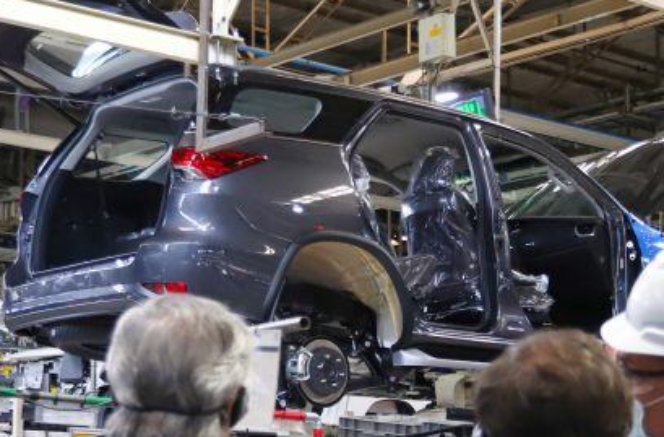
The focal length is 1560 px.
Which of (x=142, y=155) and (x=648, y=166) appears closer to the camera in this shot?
(x=142, y=155)

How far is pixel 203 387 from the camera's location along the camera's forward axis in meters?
2.18

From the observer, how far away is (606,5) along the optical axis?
1297 cm

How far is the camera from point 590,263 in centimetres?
822

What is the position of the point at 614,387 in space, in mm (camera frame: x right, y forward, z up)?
(358, 1970, -214)

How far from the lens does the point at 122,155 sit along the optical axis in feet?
23.7

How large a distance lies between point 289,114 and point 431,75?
97.9 inches

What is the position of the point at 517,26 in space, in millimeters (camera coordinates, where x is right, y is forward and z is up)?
(1619, 13714, 1674)

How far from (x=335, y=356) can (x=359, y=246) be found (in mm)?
510

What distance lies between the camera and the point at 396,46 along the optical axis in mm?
16695

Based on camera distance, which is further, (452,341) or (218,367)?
(452,341)

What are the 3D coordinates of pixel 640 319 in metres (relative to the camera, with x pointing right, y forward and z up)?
(0.47, 2.38, -0.15)

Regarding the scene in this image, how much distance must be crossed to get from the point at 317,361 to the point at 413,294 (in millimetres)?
884

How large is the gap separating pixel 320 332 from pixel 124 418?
15.9 feet

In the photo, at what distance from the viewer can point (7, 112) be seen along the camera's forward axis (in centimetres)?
1690

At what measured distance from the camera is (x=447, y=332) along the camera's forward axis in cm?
723

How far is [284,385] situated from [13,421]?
7.92ft

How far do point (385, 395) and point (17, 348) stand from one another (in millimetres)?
4462

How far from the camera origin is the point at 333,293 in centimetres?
718

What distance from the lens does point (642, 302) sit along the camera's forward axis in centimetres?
239

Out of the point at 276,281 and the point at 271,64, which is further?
the point at 271,64

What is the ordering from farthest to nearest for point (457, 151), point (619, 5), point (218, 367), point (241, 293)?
point (619, 5) > point (457, 151) > point (241, 293) > point (218, 367)

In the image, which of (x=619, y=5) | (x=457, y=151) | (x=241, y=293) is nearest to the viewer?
(x=241, y=293)
